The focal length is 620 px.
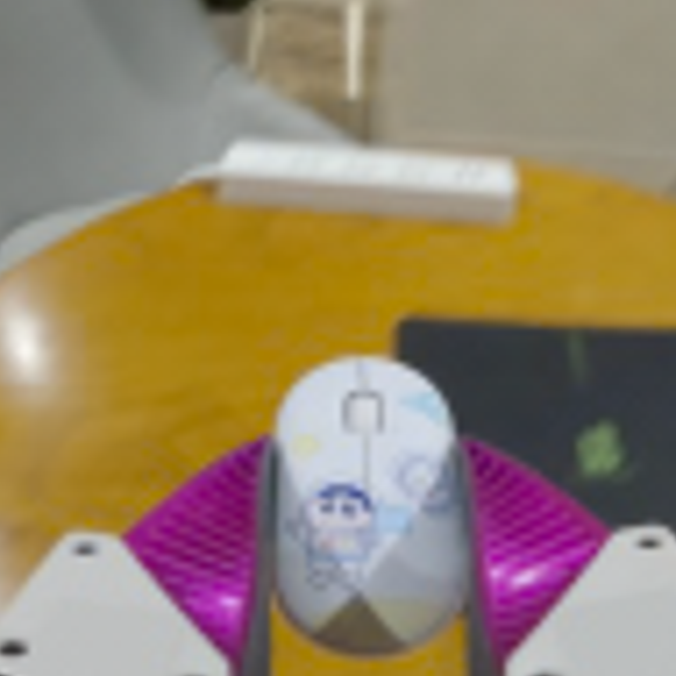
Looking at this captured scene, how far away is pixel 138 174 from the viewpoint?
3.311 feet

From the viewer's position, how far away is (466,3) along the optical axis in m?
0.799

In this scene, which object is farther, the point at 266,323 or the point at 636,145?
the point at 636,145

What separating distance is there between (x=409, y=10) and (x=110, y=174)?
0.568 m

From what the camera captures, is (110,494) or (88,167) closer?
(110,494)

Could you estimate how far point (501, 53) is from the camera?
2.808ft

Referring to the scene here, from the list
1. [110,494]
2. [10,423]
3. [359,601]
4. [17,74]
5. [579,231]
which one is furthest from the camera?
[17,74]

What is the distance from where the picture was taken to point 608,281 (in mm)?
447

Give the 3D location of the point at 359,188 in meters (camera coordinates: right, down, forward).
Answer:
(0.017, -0.117, 0.480)

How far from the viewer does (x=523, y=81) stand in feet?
2.920

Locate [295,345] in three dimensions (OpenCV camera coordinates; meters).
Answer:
(-0.027, 0.005, 0.394)

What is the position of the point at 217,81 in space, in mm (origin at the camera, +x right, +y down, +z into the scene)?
(-208, -420, 966)

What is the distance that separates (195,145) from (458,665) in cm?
92.1

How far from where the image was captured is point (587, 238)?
0.483 meters

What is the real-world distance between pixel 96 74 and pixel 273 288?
0.732 metres

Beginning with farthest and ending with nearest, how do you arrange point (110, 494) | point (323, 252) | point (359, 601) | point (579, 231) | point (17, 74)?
point (17, 74), point (579, 231), point (323, 252), point (110, 494), point (359, 601)

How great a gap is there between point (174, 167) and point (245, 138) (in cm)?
18.5

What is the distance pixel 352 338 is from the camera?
0.400m

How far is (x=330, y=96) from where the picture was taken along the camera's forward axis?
241.2 centimetres

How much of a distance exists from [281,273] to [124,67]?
72.4cm

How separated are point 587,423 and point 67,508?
298mm

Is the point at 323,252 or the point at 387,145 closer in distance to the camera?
the point at 323,252

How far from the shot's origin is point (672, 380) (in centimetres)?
37.5
